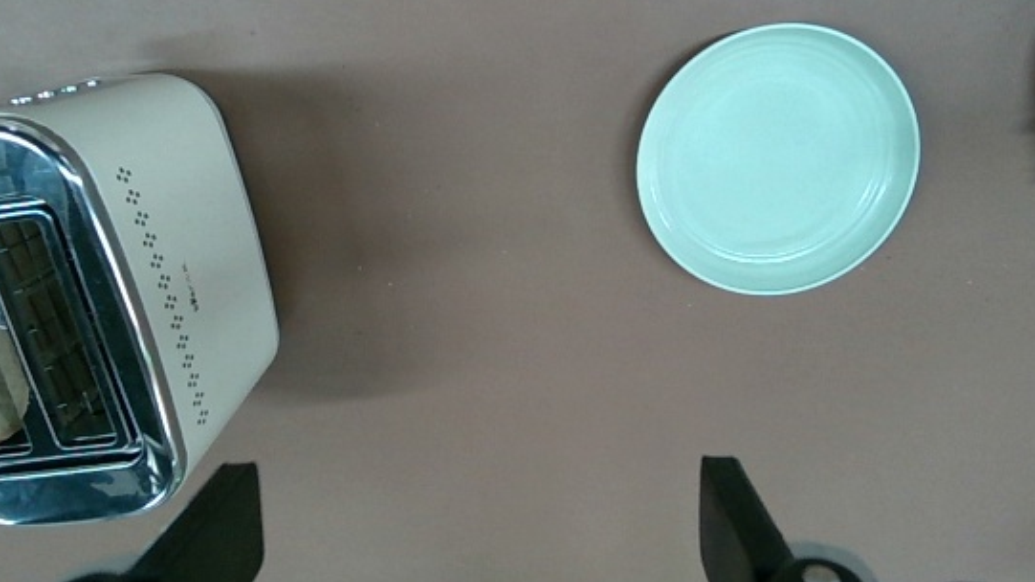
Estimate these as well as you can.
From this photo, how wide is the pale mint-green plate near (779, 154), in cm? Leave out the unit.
19.9
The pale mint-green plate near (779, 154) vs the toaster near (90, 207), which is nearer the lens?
toaster
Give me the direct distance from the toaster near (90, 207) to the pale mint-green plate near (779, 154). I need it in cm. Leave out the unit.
43.9
